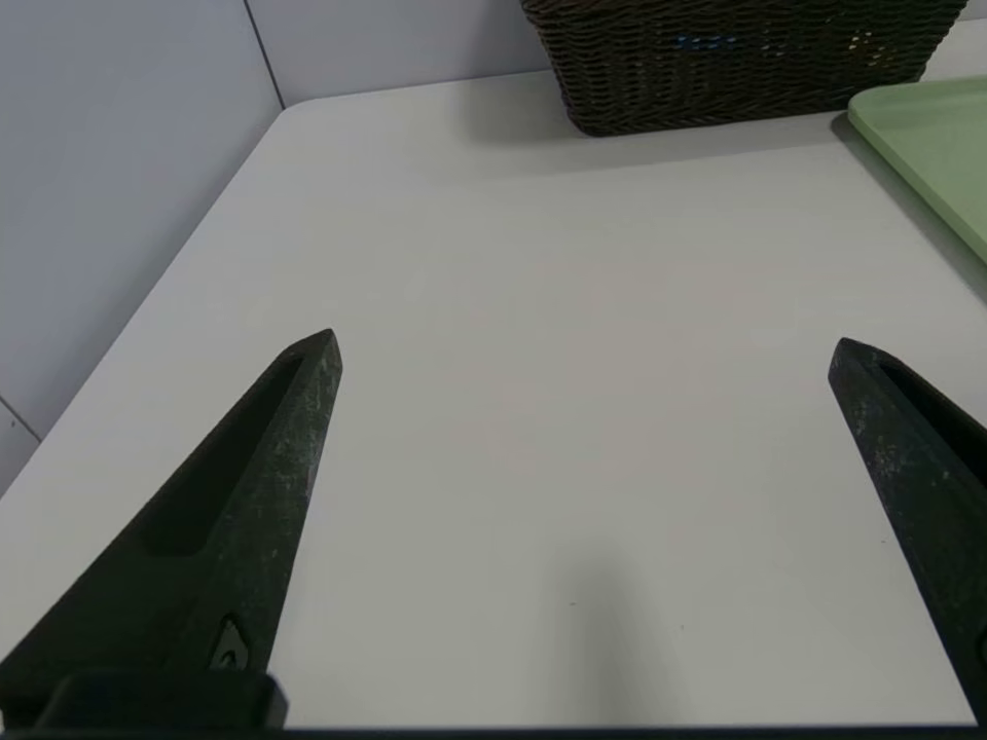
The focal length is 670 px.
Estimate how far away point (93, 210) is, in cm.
35.1
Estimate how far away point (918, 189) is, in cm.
34.4
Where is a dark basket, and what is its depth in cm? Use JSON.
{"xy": [665, 63], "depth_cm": 41.0}
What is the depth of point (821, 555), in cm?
20.3
